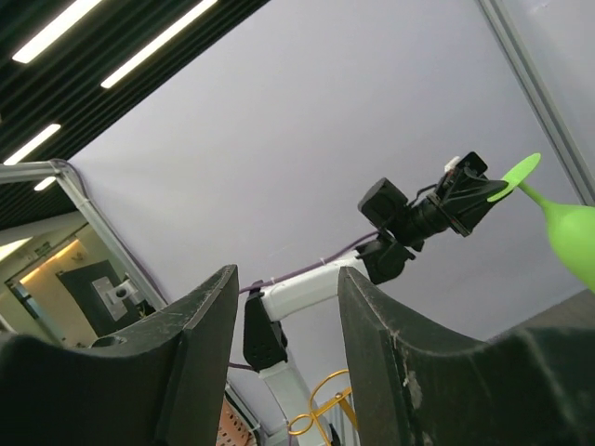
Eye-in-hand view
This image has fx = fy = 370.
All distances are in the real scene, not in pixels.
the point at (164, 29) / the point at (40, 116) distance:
1.20 metres.
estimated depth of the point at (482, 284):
0.90 metres.
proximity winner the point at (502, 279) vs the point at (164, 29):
The point at (502, 279).
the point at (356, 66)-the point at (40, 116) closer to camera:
The point at (356, 66).
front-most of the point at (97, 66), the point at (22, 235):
The point at (97, 66).
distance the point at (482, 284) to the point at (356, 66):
0.61 metres.
